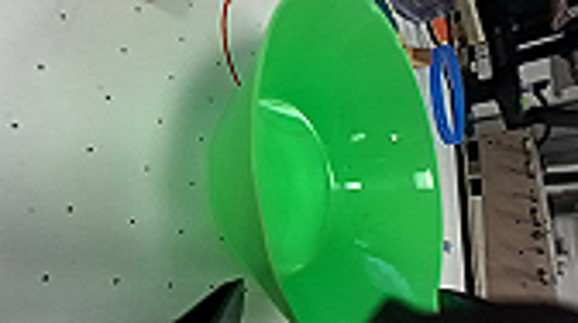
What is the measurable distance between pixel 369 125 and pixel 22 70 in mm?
215

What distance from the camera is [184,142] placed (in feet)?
0.554

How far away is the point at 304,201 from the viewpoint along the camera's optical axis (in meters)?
0.240

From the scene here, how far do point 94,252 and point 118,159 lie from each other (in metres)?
0.041

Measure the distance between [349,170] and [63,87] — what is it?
0.200 m

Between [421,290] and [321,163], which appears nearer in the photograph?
[421,290]

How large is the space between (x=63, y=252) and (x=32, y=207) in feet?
0.068

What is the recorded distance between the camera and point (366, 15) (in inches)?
7.83

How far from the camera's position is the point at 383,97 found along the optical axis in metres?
0.244

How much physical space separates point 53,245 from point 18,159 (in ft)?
0.114

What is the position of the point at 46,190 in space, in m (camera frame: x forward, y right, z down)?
(0.121, -0.094, 0.011)

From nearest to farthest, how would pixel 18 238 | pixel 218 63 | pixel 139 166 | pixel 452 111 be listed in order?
1. pixel 18 238
2. pixel 139 166
3. pixel 218 63
4. pixel 452 111

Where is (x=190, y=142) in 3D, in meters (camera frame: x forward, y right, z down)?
(0.172, -0.054, -0.010)

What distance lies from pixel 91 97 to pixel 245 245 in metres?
0.094

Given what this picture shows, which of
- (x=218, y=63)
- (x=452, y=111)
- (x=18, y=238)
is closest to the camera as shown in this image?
(x=18, y=238)

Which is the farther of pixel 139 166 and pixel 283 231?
pixel 283 231

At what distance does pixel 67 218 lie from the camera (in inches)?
4.91

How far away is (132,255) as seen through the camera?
141mm

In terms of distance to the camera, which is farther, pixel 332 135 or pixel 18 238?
pixel 332 135

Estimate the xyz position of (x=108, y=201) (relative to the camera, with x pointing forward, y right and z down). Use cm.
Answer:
(13.7, -7.9, 1.7)

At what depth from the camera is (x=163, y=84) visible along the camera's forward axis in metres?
0.165

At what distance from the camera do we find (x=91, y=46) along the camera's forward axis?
140mm

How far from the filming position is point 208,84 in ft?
0.613
